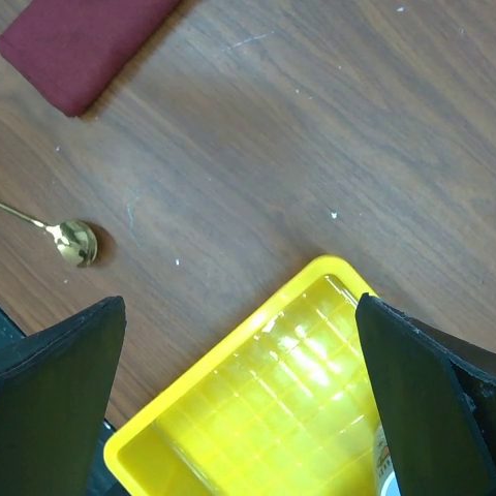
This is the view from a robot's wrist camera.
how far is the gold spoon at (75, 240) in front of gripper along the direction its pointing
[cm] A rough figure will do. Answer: 15
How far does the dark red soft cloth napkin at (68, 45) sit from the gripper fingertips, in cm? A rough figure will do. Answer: 30
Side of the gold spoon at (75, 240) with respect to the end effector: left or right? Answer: left
